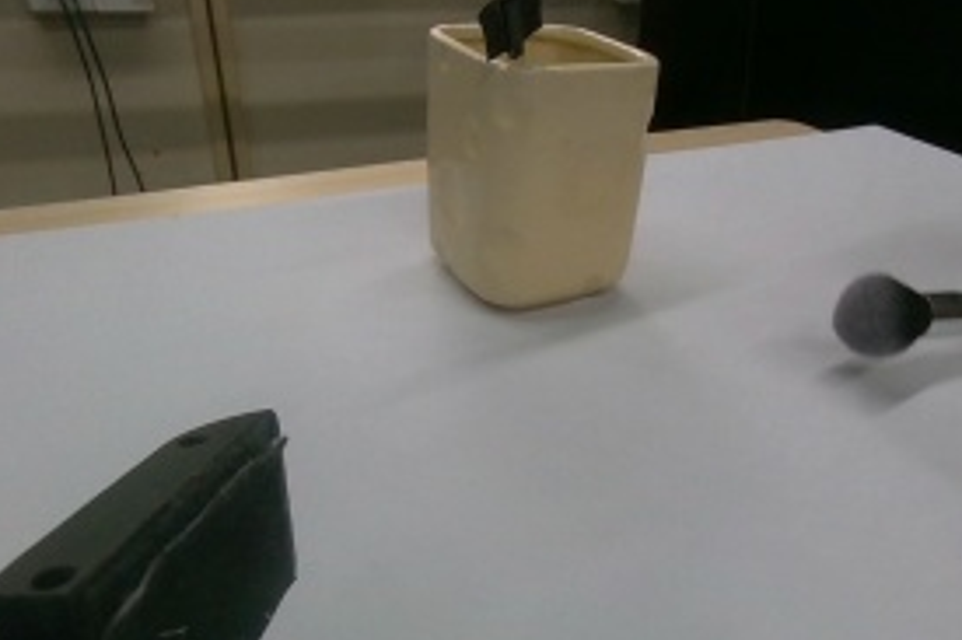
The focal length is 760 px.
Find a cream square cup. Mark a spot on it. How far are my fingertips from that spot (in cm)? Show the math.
Where the fingertips would meet: at (627, 435), depth ~ 11.2 cm
Cream square cup: at (536, 120), depth ~ 29.4 cm
Forward = object depth - fingertip depth = 29.4 - 11.2 = 18.2 cm
Right of the fingertips ~ -1.8 cm
Down from the fingertips ~ -11.2 cm
Total distance = sqrt(forward**2 + right**2 + down**2) = sqrt(18.2**2 + (-1.8)**2 + (-11.2)**2) = 21.4 cm
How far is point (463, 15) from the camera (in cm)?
155.1
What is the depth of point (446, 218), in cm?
34.9
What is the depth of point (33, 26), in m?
1.145
